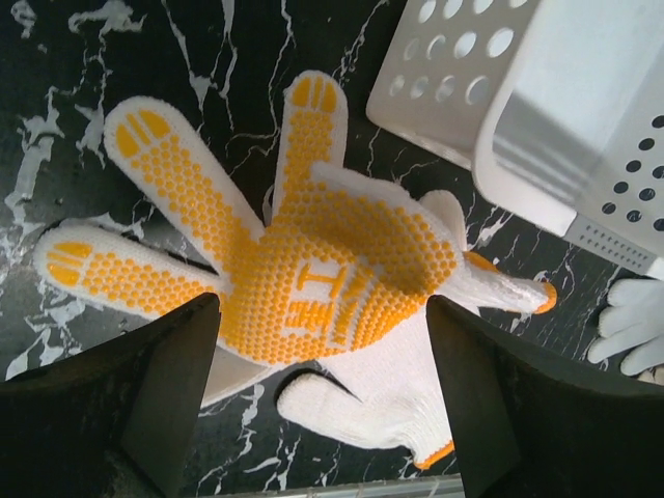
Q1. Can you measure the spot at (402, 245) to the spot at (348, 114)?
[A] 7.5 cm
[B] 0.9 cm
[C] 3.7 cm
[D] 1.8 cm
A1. A

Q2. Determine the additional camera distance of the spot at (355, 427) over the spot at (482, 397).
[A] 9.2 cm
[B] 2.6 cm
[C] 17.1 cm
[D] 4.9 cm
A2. C

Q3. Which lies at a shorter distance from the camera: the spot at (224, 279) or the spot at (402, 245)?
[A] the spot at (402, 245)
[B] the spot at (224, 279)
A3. A

